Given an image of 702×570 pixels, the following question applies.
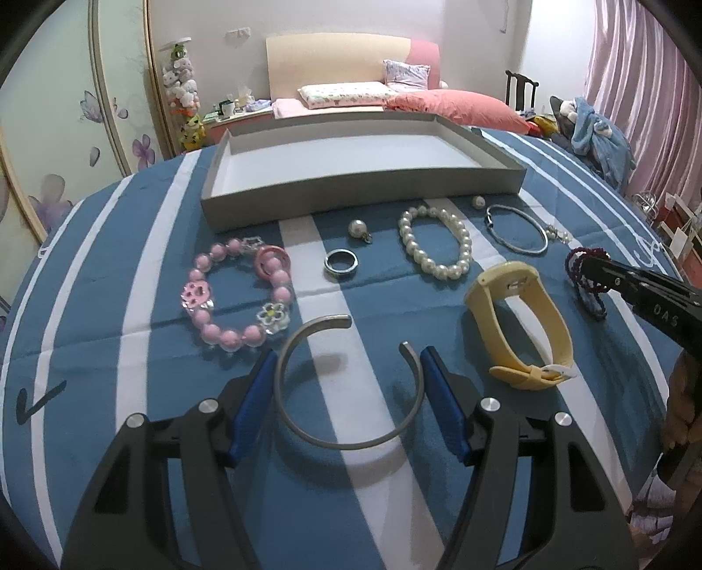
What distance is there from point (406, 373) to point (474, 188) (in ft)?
0.663

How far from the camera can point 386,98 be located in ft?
5.037

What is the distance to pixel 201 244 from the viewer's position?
0.194m

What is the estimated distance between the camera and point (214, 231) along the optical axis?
19.8cm

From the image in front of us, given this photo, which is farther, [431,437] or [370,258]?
[370,258]

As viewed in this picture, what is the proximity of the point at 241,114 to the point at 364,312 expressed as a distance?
1.967 metres

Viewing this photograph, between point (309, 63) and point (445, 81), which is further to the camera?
point (445, 81)

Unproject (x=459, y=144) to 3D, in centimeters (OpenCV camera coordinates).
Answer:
(15.9, -20.5, 33.1)

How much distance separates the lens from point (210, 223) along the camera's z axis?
0.190 m

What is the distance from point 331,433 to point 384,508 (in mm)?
44

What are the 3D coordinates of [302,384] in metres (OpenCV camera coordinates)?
(-0.024, 0.049, 0.127)

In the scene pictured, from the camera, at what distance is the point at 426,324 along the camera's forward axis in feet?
0.496

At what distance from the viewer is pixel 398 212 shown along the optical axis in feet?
0.723

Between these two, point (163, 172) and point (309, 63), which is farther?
point (309, 63)

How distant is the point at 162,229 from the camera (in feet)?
0.686

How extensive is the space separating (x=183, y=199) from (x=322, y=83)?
2.055 m

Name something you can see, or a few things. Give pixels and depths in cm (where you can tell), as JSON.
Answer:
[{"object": "yellow watch band", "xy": [527, 325]}, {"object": "silver open cuff bangle", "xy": [347, 443]}, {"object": "single pearl", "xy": [478, 202], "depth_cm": 22.7}, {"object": "ring", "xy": [341, 263]}, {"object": "pearl bracelet", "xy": [435, 263]}, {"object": "grey tray", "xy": [351, 193], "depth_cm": 21.0}]

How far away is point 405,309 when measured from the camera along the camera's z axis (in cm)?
15.8
